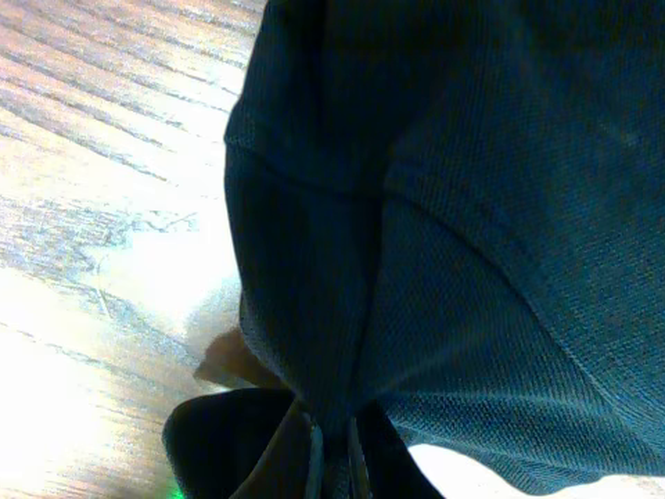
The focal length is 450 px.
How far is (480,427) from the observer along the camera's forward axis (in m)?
0.140

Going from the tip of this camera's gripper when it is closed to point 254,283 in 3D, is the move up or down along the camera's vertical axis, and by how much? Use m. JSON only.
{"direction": "up", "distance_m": 0.025}

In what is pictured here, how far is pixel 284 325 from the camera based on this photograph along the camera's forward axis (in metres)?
0.111

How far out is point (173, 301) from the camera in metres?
0.152

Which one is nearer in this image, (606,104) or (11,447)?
(606,104)

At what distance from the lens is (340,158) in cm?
12.6

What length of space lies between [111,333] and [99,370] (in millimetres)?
20

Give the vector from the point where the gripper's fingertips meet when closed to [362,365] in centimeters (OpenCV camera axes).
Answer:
(0.7, -0.6, 1.4)

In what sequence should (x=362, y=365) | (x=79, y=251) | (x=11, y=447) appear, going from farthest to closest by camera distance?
(x=11, y=447)
(x=79, y=251)
(x=362, y=365)

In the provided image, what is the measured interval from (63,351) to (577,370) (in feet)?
0.585

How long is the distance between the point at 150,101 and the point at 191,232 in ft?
0.129

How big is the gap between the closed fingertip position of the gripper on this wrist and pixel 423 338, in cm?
3.9

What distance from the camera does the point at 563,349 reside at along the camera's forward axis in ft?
0.460

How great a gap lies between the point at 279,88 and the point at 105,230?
0.072 m

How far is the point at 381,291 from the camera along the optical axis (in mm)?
118

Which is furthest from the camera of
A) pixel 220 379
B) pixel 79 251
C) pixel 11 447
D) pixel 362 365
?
pixel 11 447

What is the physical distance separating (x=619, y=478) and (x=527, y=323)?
0.310 feet

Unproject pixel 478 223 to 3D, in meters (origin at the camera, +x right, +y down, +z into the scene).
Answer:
(0.041, -0.007, 0.127)

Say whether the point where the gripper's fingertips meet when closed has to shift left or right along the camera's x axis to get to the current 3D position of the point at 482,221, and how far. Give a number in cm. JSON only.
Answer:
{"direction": "right", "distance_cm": 4.3}

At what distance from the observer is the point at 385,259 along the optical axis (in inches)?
4.72

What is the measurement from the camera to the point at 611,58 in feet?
0.370

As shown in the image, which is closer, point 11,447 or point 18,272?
point 18,272

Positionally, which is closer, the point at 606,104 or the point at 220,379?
the point at 606,104

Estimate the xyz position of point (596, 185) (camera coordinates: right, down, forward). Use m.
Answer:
(0.074, -0.018, 0.125)

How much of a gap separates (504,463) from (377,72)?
0.144 m

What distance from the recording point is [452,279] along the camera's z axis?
126mm

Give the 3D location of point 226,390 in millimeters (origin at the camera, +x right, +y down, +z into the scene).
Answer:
(-39, 52, 167)
